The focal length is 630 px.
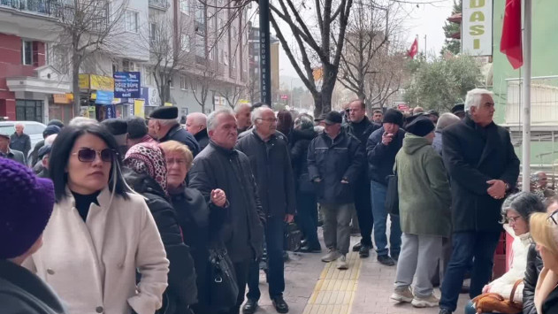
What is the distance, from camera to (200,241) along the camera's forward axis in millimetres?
4204

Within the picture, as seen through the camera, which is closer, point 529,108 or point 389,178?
point 529,108

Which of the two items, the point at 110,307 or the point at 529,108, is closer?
the point at 110,307

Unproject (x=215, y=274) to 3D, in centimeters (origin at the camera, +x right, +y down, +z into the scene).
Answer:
(-44, 81, 438)

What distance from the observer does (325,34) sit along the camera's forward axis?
405 inches

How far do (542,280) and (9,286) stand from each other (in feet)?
9.86

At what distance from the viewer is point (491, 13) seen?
74.7 ft

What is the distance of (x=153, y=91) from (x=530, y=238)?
40989 mm

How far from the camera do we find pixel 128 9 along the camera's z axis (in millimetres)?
39679

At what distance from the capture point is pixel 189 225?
4.04 meters

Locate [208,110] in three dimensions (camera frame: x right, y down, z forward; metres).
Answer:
(-6.40, -4.26, 57.53)

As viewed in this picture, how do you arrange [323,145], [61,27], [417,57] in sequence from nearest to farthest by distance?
[323,145], [61,27], [417,57]

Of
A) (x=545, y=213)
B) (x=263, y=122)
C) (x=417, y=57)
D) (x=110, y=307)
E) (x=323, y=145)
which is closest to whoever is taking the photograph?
(x=110, y=307)

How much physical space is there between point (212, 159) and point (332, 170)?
3.27 m

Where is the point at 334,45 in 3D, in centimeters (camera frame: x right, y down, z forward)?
(122, -244, 1367)

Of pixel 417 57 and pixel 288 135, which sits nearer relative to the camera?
pixel 288 135

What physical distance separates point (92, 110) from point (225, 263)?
3333 cm

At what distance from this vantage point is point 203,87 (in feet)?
150

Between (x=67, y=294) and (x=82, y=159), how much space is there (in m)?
0.60

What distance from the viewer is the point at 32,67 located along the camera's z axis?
3400cm

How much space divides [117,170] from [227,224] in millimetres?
2001

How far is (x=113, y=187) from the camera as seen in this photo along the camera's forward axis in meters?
2.95

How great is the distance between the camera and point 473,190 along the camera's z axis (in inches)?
215
